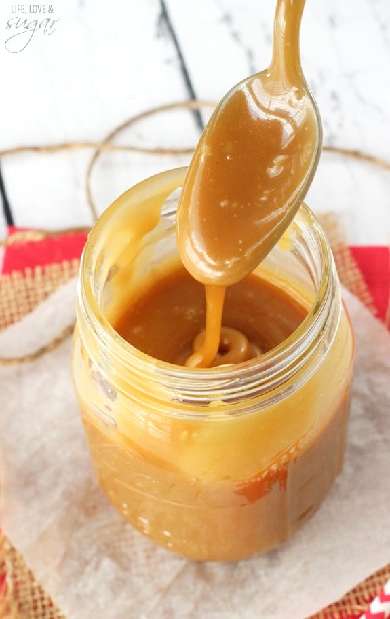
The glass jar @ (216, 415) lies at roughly 36.4 cm from the camera.
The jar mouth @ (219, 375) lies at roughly 35.4 cm from the camera.
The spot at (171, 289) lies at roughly 42.4 cm from the camera.
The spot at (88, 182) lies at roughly 52.9 cm from the camera.
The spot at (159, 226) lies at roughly 41.8 cm from the camera.
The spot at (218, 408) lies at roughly 36.3 cm from the camera.
